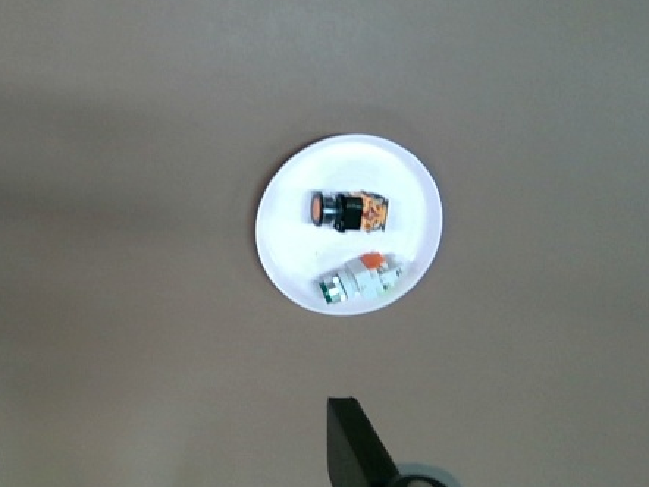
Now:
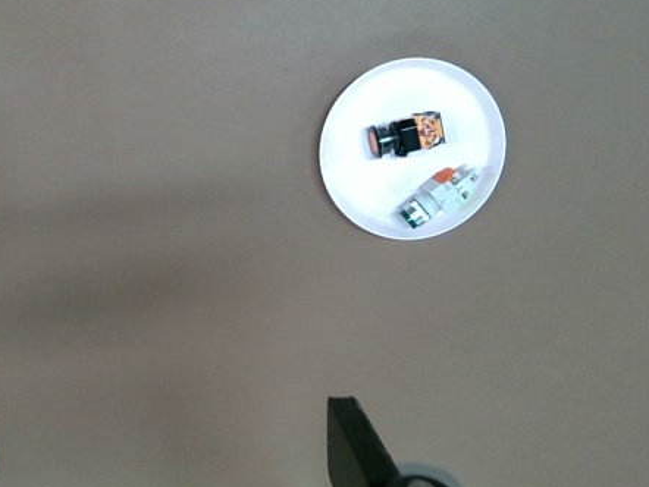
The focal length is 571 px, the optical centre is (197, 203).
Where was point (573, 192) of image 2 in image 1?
[480, 307]
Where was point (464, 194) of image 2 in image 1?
[385, 285]
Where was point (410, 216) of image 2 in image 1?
[328, 290]
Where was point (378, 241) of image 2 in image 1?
[288, 304]
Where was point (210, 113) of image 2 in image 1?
[160, 127]
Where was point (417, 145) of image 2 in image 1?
[357, 225]
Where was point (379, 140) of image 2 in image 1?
[323, 209]
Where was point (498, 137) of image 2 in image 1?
[433, 238]
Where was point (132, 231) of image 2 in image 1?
[41, 224]
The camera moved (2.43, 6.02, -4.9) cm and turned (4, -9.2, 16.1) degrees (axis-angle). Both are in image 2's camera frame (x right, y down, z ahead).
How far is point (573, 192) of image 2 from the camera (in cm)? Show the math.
Same point in image 1: (480, 307)
Lens distortion: small
Corrected for the turn = (480, 307) rotated by (-4, 9.2, -16.1) degrees = (635, 255)
Parallax in y = 255 - 192 = 63 px
Pixels from centre = 255 - 203 = 52 px
Depth = (focal length × move down - pixels from centre × move ahead) / parallax = (571 × 6.02 - 52 × (-4.9)) / 63 = (3437.42 - (-254.8)) / 63 = 3692.22 / 63 = 58.6 cm
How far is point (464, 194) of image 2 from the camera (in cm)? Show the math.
Same point in image 1: (385, 285)
Lens distortion: small
Corrected for the turn = (385, 285) rotated by (-4, 9.2, -16.1) degrees = (518, 259)
Parallax in y = 259 - 194 = 65 px
Pixels from centre = 259 - 203 = 56 px
Depth = (focal length × move down - pixels from centre × move ahead) / parallax = (571 × 6.02 - 56 × (-4.9)) / 65 = (3437.42 - (-274.4)) / 65 = 3711.82 / 65 = 57.1 cm
